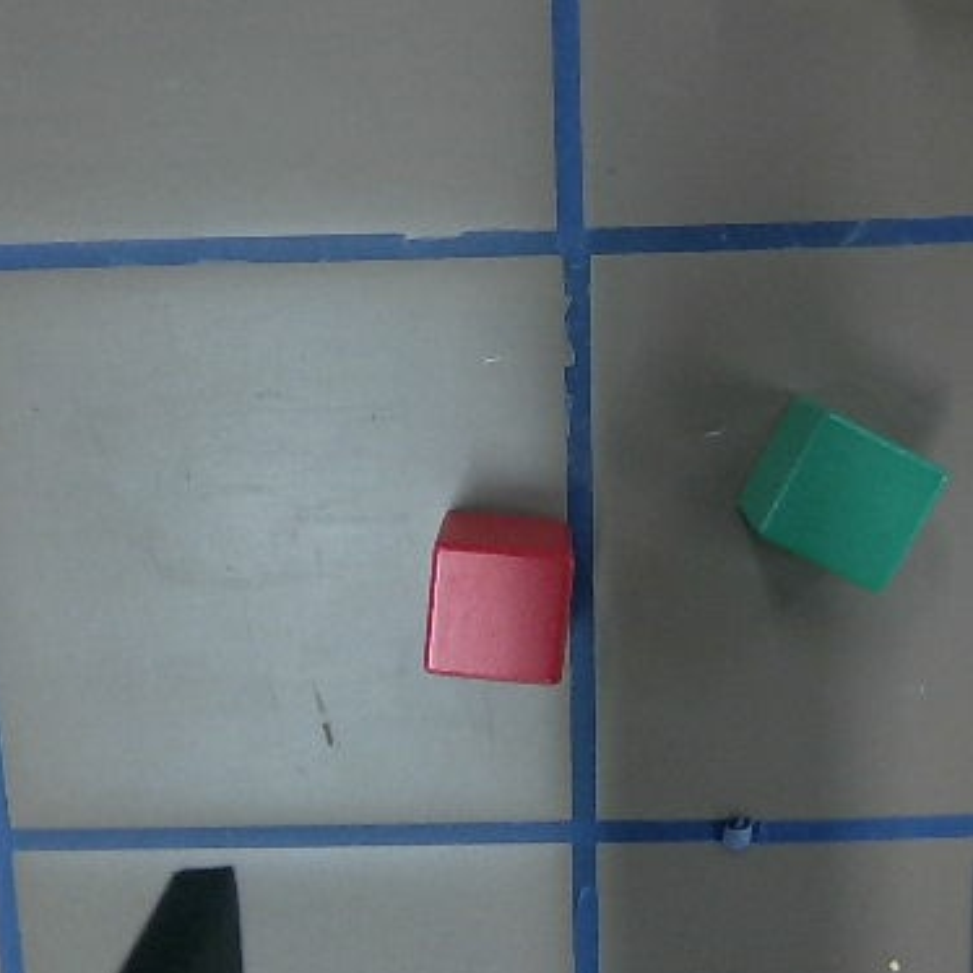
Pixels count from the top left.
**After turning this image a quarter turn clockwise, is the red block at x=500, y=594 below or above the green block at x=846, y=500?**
above

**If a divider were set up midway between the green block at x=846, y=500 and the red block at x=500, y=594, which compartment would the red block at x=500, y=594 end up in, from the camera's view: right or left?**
left

